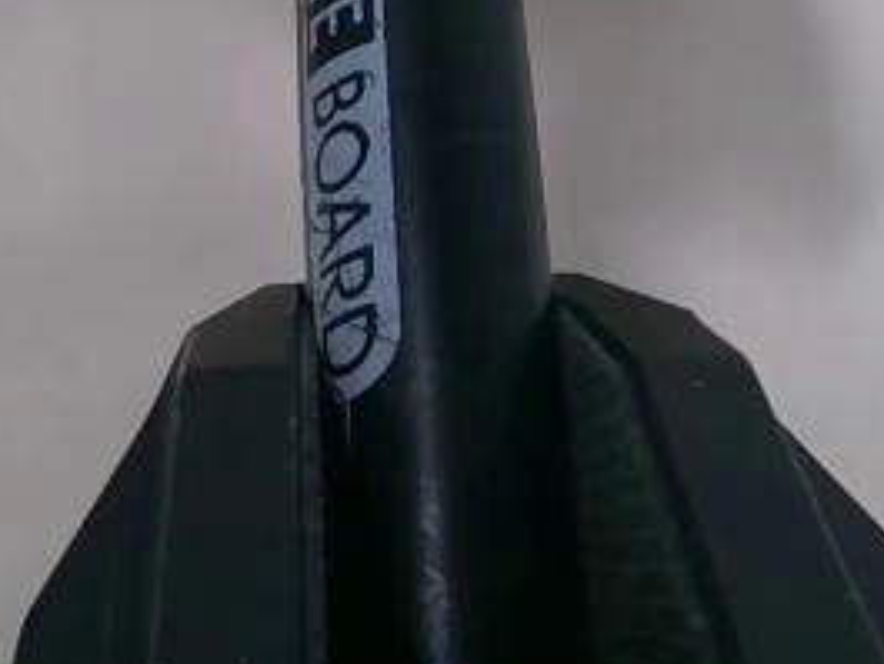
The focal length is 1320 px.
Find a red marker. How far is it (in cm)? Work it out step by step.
Location: (405, 91)
Opposite edges: (301, 146), (534, 132)
Size in the image = √((534 − 301)² + (146 − 132)²) = 233 px
Actual size ≈ 1.7 cm
Distance from the camera = focal length × actual size ÷ size in the image = 1320 × 1.7 ÷ 233 = 9.6 cm
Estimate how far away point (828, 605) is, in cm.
6.2
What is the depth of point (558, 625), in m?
0.077
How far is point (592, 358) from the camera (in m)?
0.080
